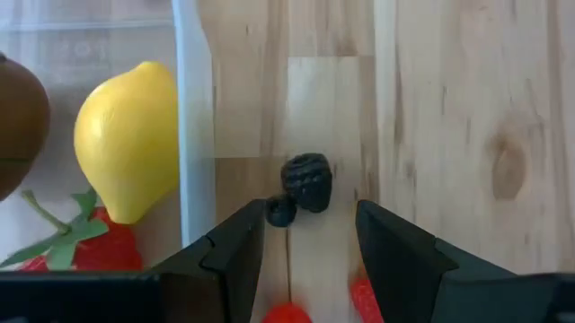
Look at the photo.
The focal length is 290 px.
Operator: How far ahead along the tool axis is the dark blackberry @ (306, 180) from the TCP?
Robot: Looks like 0.6 in.
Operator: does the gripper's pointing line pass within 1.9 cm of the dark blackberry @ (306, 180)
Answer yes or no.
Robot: Yes.
